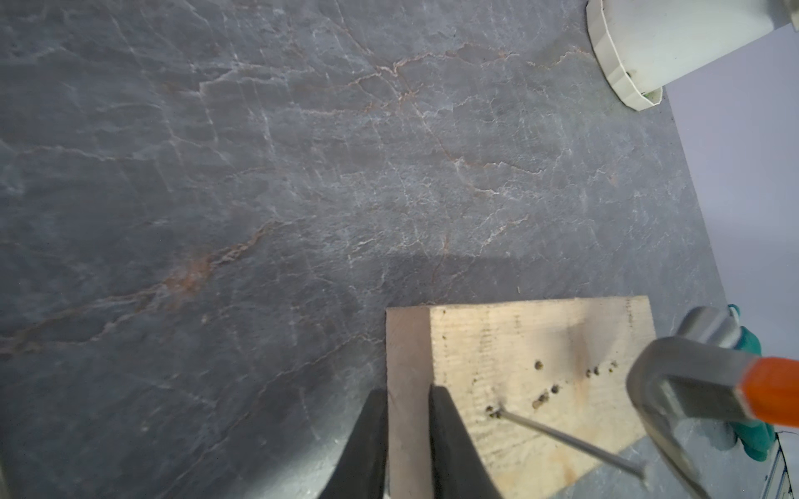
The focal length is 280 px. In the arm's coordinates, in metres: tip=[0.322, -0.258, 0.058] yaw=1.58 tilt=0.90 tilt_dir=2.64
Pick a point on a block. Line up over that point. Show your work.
Block: at (541, 341)
Spot straight below the gripper: (357, 386)
Offset right in the image ~ 0.070 m
Offset up in the image ~ 0.017 m
Image right, in the arm's axes = (cos(yaw), sin(yaw)) = (cos(1.58), sin(1.58)) = (-0.009, 1.000)
Image up, in the arm's axes = (-sin(yaw), cos(yaw)) = (-1.000, -0.009)
Move = offset right * image right + offset up * image up = 0.070 * (-0.009, 1.000) + 0.017 * (-1.000, -0.009) = (-0.018, 0.070) m
Goal = tip + move = (0.322, -0.258) + (-0.018, 0.070) = (0.304, -0.188) m
Distance to move = sqrt((-0.018)**2 + 0.070**2) = 0.072 m
Lined up already (within 0.02 m)? 0.072 >= 0.02, so no
